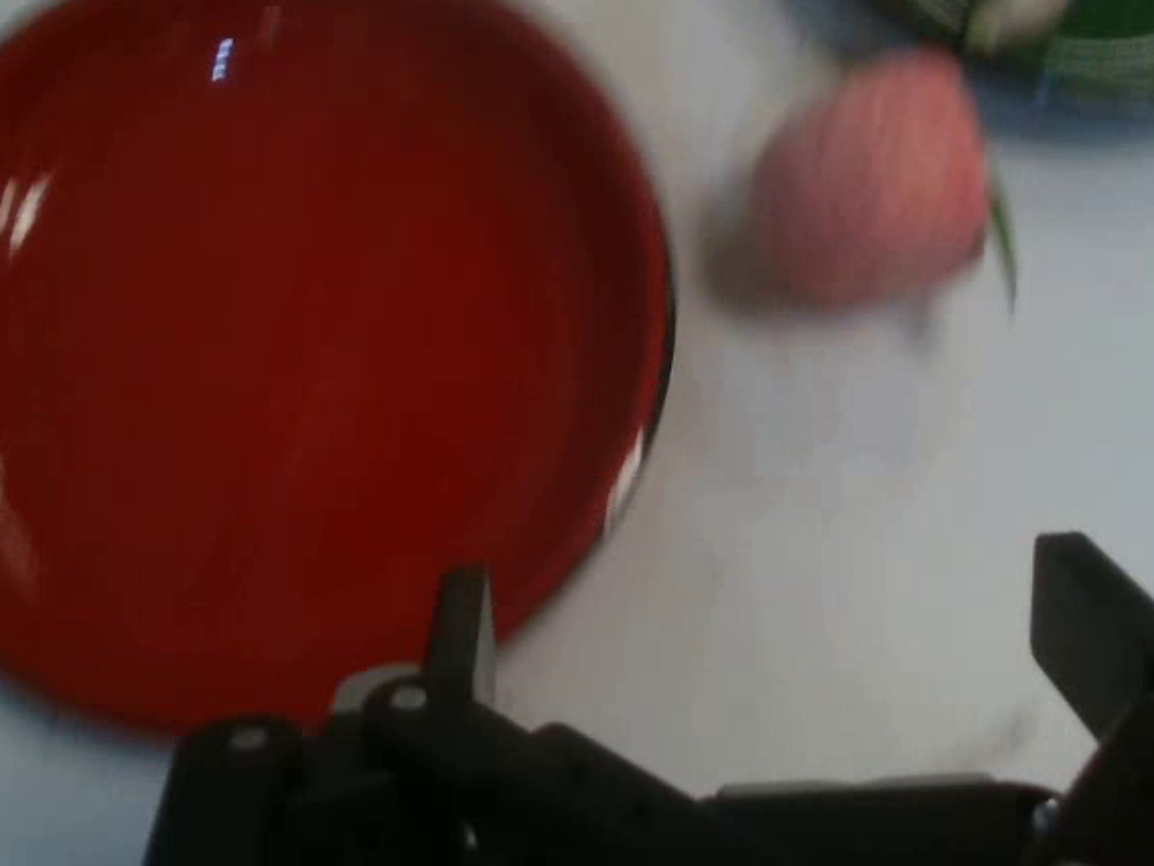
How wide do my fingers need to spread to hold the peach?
7 cm
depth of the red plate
39 cm
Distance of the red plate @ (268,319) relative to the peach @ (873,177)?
19 cm
